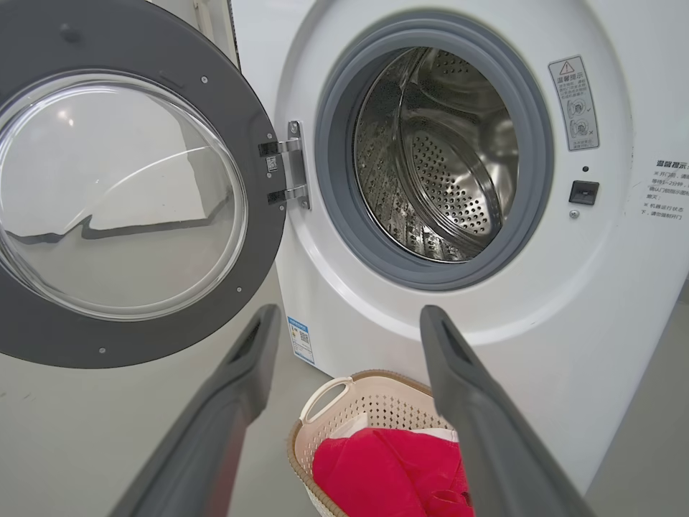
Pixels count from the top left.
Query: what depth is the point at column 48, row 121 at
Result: Approx. 39 cm
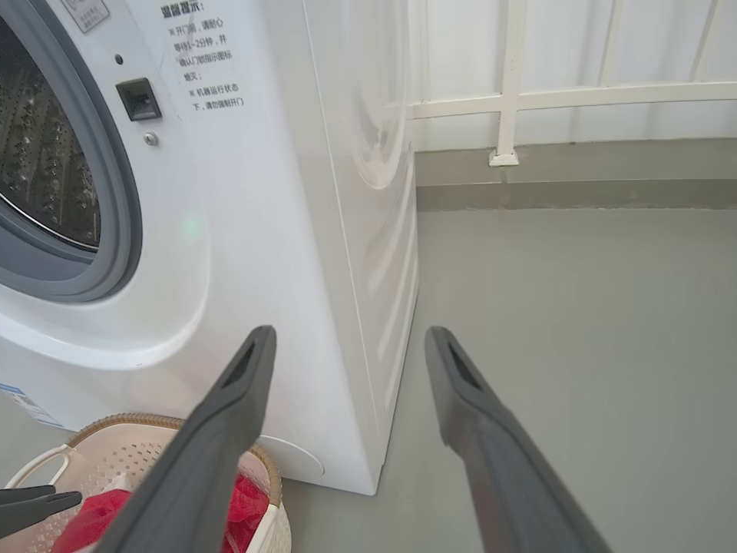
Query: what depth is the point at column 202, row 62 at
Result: Approx. 18 cm
